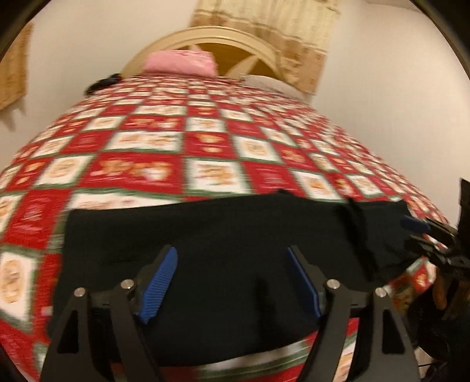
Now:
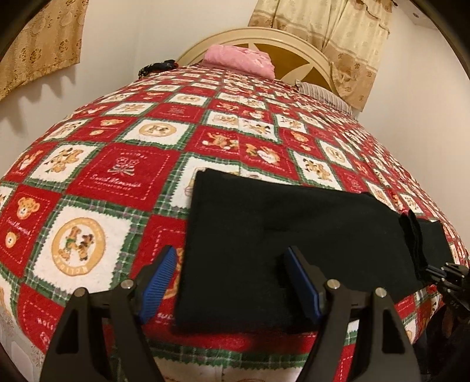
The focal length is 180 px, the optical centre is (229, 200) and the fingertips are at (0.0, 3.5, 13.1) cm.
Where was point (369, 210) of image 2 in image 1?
[277, 211]
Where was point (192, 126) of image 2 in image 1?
[92, 156]
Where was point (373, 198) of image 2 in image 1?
[286, 194]
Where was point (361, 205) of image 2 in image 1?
[261, 208]
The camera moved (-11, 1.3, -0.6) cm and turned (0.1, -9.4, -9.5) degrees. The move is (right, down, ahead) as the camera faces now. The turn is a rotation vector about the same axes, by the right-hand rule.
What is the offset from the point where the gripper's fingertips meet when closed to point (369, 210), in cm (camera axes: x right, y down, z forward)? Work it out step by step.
In image 1: (277, 211)
Lens distortion: too large to triangulate
Estimated depth: about 18.4 cm
Right of the camera: about 18.6 cm
Down from the camera: about 1.3 cm
From the fingertips = (right, down, depth) - fingertips = (18.6, 1.3, 18.4) - (0.0, 3.5, 13.1) = (18.6, -2.2, 5.3) cm
If I closed now, would that point be between the fingertips? no
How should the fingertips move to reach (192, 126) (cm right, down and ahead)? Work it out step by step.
In image 1: (92, 156)
Lens distortion: too large to triangulate
Estimated depth: about 26.4 cm
Right of the camera: about -5.9 cm
Down from the camera: about -11.8 cm
From the fingertips = (right, down, depth) - fingertips = (-5.9, -11.8, 26.4) - (0.0, 3.5, 13.1) = (-5.9, -15.3, 13.3) cm
If I closed now, would that point be between the fingertips? no
